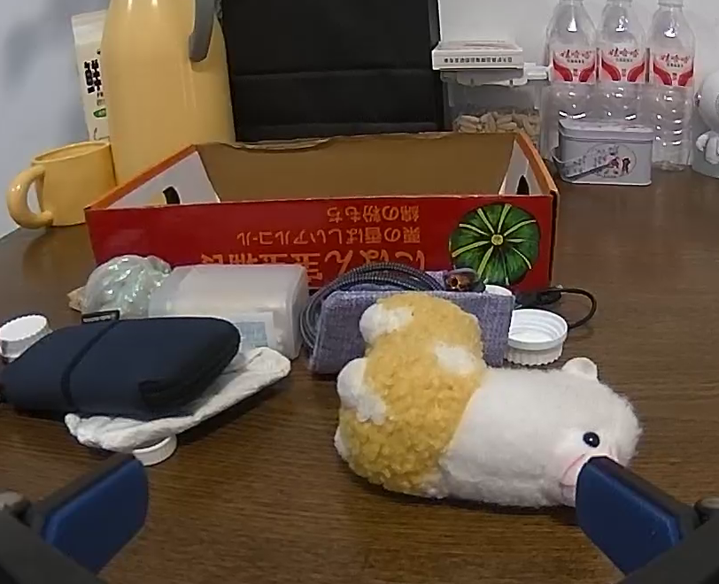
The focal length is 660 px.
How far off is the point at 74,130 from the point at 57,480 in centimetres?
82.1

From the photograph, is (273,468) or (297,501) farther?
(273,468)

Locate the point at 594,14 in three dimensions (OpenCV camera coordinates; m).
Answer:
(0.295, -0.351, 0.741)

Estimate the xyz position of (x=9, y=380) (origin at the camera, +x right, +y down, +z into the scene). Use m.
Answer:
(-0.191, 0.047, 0.321)

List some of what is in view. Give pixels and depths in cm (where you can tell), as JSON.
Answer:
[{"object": "open red cardboard box", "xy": [320, 233], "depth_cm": 43.2}, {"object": "yellow-white plush toy", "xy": [479, 424], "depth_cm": 23.5}, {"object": "navy zip pouch", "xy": [120, 362], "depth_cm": 29.8}, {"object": "purple pouch", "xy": [493, 326]}]

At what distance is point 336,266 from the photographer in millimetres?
441

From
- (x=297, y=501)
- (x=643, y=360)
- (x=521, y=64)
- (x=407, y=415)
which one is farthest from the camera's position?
(x=521, y=64)

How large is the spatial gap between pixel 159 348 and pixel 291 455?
0.081 metres

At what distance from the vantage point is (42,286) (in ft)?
1.702

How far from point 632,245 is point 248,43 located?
499 millimetres

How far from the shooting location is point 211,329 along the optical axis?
12.50 inches

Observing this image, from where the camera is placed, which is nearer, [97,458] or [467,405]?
[467,405]

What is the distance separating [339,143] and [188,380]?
395 mm

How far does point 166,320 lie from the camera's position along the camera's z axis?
0.333 m

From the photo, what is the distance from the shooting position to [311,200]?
0.422 m

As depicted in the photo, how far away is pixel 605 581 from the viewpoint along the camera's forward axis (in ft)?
0.682

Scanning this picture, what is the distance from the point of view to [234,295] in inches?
14.52

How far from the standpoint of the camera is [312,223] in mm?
429
